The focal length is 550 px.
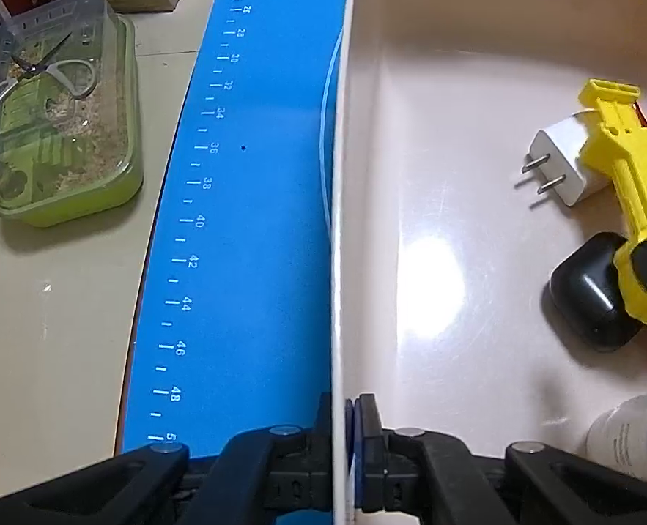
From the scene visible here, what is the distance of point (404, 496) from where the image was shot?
0.09 m

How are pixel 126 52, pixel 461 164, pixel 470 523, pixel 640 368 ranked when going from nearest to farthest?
1. pixel 470 523
2. pixel 640 368
3. pixel 461 164
4. pixel 126 52

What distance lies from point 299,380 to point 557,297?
4.41 inches

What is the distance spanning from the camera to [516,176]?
0.816 feet

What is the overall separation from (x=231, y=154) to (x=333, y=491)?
197 mm

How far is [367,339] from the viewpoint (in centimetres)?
20.7

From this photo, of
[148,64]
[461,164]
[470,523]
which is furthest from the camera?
[148,64]

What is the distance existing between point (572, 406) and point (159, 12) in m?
0.98

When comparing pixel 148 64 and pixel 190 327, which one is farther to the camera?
pixel 148 64

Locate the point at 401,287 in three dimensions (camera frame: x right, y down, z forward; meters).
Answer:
(0.033, 0.010, 0.229)

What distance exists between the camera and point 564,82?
0.880 ft

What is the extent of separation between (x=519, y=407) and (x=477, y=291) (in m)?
0.05

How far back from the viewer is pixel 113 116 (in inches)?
27.38

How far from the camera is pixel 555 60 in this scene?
268 millimetres

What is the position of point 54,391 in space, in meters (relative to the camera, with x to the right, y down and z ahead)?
(-0.369, 0.173, 0.670)

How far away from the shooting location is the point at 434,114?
26.2 cm

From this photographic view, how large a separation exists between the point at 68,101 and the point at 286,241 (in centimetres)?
58.8

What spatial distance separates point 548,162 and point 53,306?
69.4cm

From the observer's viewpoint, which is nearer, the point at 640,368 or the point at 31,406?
the point at 640,368

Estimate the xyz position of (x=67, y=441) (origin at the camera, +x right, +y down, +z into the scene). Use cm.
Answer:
(-34.3, 23.6, 64.6)

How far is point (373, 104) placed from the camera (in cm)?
24.0

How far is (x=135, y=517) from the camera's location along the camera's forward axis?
7.1cm
